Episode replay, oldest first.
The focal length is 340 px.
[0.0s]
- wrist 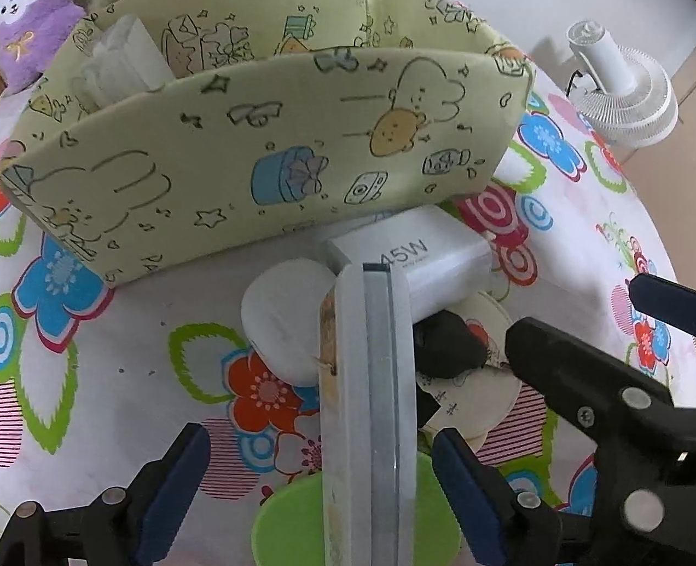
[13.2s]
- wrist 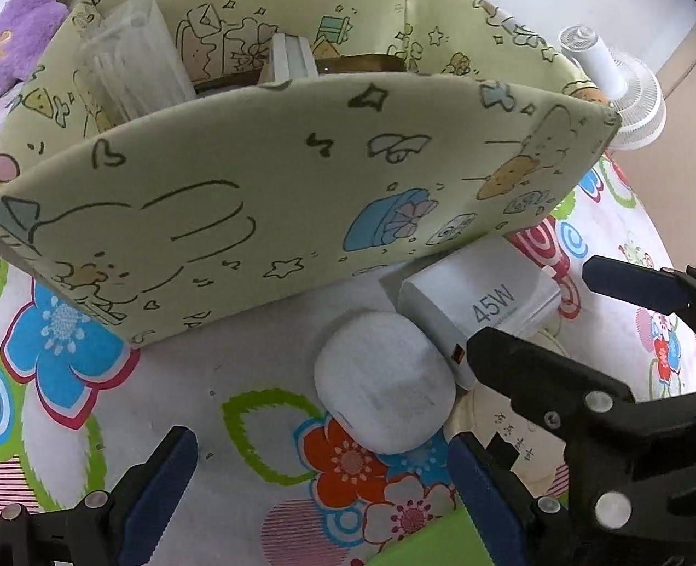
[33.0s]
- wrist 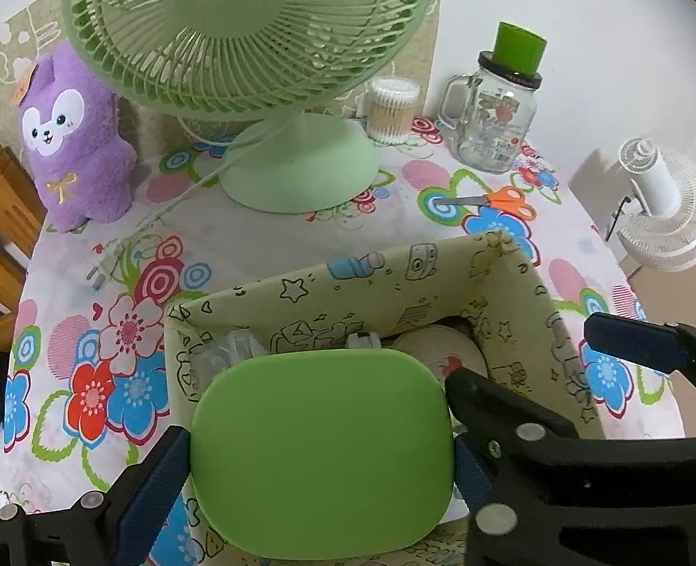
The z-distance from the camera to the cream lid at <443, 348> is 22.6 cm.
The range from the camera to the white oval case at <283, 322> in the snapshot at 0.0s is 13.0 cm.
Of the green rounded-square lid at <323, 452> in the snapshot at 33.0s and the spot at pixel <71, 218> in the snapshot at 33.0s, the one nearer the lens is the green rounded-square lid at <323, 452> in the snapshot at 33.0s.
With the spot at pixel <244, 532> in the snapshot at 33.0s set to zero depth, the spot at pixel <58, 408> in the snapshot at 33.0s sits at 11.2 cm.
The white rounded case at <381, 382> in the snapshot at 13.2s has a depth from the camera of 11.2 cm.
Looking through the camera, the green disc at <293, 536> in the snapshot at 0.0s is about 10.8 cm away.
